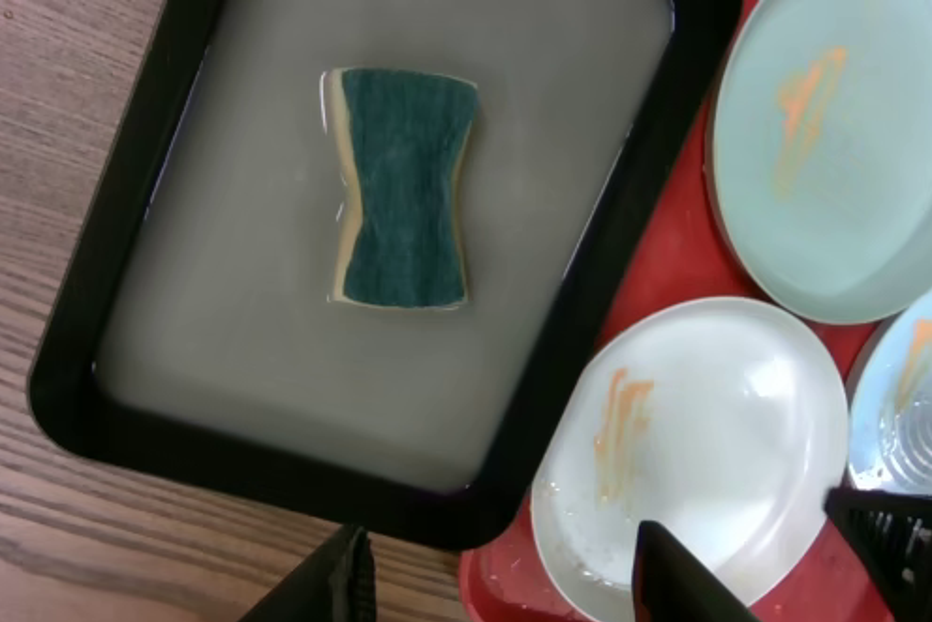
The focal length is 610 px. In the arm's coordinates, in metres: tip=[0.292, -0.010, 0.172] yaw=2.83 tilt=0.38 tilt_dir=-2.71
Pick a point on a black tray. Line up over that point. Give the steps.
Black tray: at (72, 406)
Spot straight below the gripper: (384, 332)
Offset right in the image ~ -0.117 m
Offset up in the image ~ -0.020 m
Image right, in the arm's axes = (cos(yaw), sin(yaw)) = (cos(2.83), sin(2.83)) = (-0.952, 0.307)
Image up, in the arm's axes = (-sin(yaw), cos(yaw)) = (-0.307, -0.952)
Move = offset right * image right + offset up * image up = -0.117 * (-0.952, 0.307) + (-0.020) * (-0.307, -0.952) = (0.118, -0.017) m
New position = tip + move = (0.292, -0.010) + (0.118, -0.017) = (0.410, -0.027) m
Distance to move = sqrt(0.118**2 + (-0.017)**2) = 0.119 m
Already lined up (within 0.02 m)? 0.119 >= 0.02, so no
